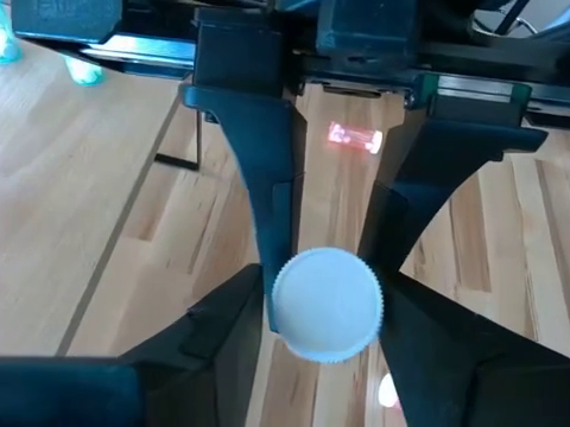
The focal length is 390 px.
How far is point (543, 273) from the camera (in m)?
0.430
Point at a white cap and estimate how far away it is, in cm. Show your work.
Location: (325, 292)
Edges: (319, 249), (337, 361)
Size in the image = sqrt((337 - 319)**2 + (361 - 249)**2) = 113 px
Physical size ~ 2.6 cm
Distance from the camera = focal length * physical size / size in the image = 390 * 2.6 / 113 = 9.0 cm
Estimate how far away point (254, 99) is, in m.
0.098
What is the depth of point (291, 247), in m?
0.110
